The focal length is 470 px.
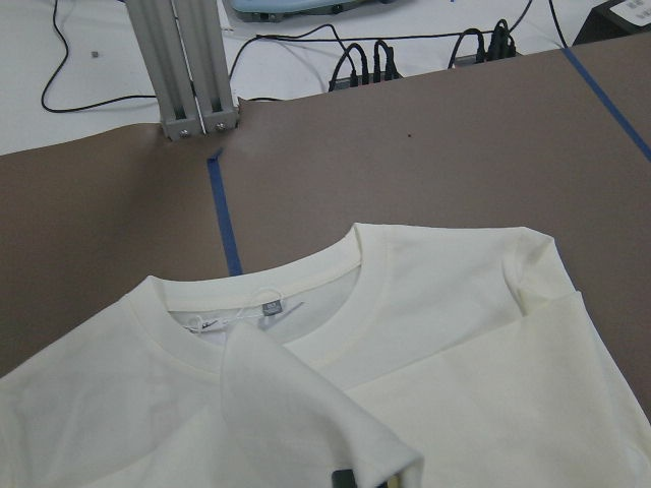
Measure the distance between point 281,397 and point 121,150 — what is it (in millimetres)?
331

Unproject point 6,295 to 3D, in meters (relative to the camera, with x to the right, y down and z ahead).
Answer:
(-0.243, 0.037, 0.358)

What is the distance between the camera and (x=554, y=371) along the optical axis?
337mm

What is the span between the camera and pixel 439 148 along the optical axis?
445 millimetres

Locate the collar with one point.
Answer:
(254, 315)

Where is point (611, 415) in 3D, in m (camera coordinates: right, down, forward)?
(0.196, 0.116, 0.322)

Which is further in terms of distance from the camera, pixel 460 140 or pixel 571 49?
pixel 571 49

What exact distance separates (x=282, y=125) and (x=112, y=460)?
1.019 ft

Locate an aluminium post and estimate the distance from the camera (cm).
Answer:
[193, 61], 37.5 cm

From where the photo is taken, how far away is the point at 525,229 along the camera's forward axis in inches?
15.75

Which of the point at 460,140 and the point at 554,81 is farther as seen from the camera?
the point at 554,81

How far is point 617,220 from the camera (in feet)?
1.337

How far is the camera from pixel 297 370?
195 mm

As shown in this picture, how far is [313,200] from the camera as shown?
41.1 centimetres

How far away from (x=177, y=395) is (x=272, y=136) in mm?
246

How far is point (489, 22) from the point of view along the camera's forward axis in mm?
719

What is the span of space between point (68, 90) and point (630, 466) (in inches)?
28.24

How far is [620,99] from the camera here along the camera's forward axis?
1.595 feet

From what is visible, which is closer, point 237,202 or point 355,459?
point 355,459
